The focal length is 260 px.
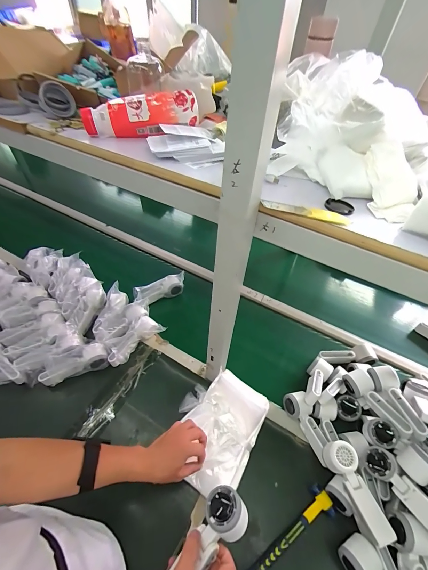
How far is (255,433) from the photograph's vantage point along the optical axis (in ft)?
1.987

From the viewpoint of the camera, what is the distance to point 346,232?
1.021ft

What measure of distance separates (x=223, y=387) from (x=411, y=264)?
19.30 inches

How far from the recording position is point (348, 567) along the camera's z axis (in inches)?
19.01

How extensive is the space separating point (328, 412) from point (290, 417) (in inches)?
3.78

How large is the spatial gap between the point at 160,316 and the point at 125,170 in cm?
67.2

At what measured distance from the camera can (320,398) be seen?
63.0 cm

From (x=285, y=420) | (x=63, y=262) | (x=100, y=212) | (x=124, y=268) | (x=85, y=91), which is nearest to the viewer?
(x=85, y=91)

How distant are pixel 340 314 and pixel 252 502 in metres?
0.736

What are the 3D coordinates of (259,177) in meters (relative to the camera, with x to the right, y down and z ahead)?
(0.053, -0.125, 0.299)

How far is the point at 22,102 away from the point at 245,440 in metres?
0.881

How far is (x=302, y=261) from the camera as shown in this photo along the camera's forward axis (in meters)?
1.131

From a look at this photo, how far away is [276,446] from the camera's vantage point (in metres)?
0.627

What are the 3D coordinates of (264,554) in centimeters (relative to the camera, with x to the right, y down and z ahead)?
(9.8, 51.8, 49.5)

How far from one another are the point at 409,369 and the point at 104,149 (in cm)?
98.4

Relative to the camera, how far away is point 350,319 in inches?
40.28

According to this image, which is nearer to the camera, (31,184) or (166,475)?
(166,475)

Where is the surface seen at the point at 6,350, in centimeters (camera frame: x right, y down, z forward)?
(-57.2, 17.9, 71.0)

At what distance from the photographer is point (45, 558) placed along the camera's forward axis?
1.078 ft

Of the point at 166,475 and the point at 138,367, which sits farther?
the point at 138,367

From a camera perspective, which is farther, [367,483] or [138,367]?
[138,367]

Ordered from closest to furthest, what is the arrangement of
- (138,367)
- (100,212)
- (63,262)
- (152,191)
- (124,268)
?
1. (152,191)
2. (138,367)
3. (63,262)
4. (124,268)
5. (100,212)

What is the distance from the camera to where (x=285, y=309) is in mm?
929
